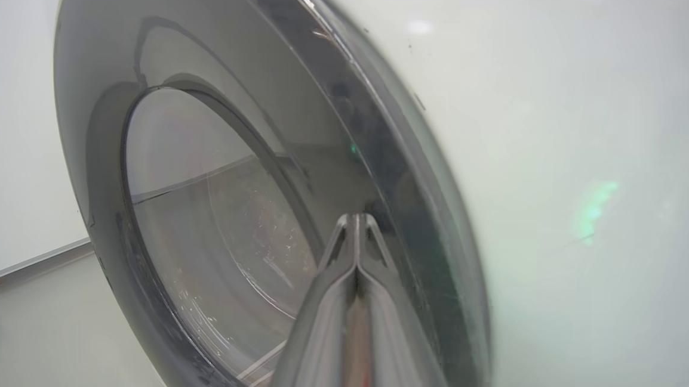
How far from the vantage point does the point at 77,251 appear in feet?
2.838

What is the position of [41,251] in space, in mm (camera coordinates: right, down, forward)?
(-836, 161, 774)

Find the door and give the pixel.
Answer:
(113, 232)

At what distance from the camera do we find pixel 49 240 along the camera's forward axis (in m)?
0.785

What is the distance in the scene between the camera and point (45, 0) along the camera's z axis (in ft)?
1.911

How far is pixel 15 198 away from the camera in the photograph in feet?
2.257

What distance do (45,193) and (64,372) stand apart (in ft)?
1.508

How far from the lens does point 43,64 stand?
2.062 feet

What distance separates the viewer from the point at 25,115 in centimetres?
63.7

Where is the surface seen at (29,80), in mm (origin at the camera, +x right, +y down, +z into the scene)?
(-704, -253, 619)

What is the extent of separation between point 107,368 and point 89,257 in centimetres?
45.0

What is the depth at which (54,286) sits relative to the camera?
30.55 inches

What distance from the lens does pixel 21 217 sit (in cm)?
71.7
